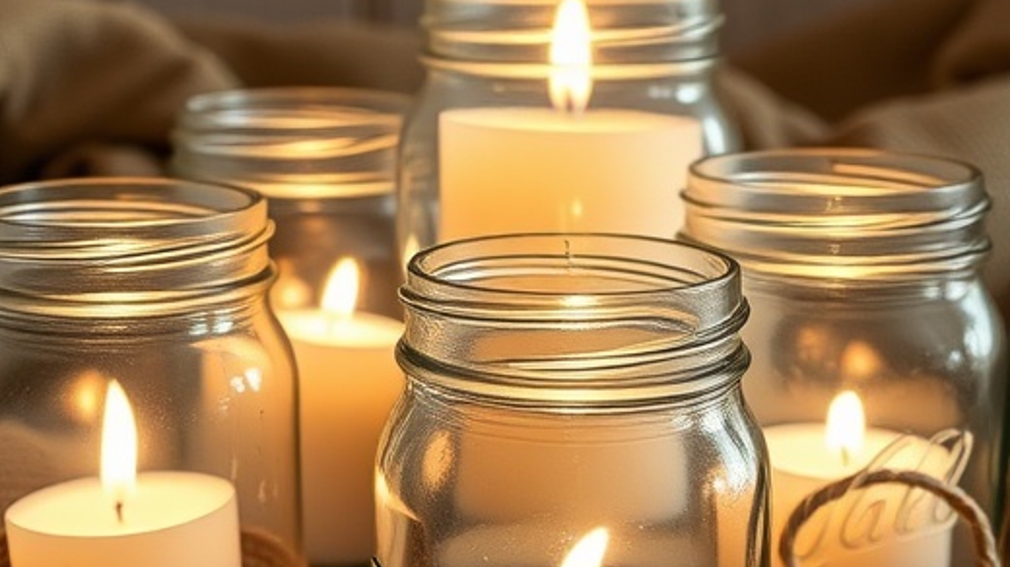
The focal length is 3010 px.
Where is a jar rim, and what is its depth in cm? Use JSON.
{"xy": [575, 313], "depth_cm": 66.2}
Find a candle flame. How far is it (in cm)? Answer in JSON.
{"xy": [117, 447], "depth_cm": 73.0}
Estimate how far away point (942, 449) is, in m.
0.784
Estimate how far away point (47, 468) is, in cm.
74.5
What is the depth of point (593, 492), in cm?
67.8
